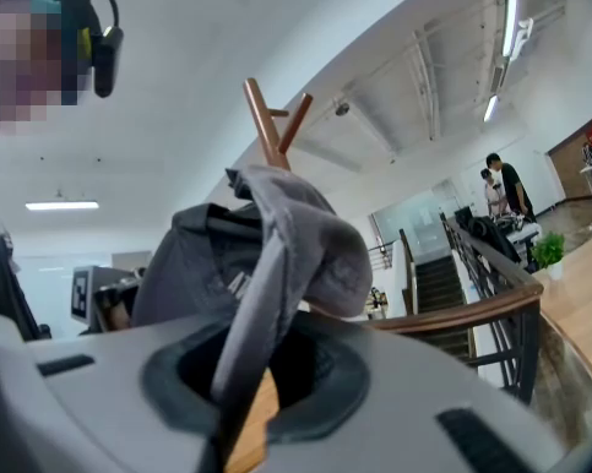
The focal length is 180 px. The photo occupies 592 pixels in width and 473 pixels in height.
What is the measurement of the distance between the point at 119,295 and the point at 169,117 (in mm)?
2866

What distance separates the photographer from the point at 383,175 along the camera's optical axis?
5.602 meters

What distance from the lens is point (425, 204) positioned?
5.990 meters

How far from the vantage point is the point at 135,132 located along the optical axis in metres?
1.786

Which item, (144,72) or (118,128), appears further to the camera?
(118,128)

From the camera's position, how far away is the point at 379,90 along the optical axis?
2486mm

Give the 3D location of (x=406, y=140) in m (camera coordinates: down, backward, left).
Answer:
(-2.537, -4.457, -3.136)

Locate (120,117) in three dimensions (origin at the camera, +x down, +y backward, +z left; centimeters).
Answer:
(-154.7, -145.0, 225.3)

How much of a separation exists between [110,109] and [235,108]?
1.864 m

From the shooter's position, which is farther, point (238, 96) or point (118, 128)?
point (118, 128)

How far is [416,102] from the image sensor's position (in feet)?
9.660

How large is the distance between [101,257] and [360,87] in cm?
583.5

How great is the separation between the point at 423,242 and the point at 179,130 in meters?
7.641

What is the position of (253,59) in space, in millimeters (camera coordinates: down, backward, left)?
(-1451, -1095, 295)

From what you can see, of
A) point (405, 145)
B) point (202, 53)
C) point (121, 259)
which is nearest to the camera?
point (202, 53)

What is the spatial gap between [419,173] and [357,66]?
5674 millimetres

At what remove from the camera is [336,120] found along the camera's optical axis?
314.6 centimetres

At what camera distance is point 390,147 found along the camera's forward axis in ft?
15.044

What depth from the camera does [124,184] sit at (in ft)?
8.404

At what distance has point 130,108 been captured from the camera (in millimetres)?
1429

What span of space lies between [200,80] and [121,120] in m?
1.246

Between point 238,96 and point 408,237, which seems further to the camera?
point 408,237

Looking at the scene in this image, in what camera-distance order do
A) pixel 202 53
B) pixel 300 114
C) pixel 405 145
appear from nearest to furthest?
pixel 300 114, pixel 202 53, pixel 405 145
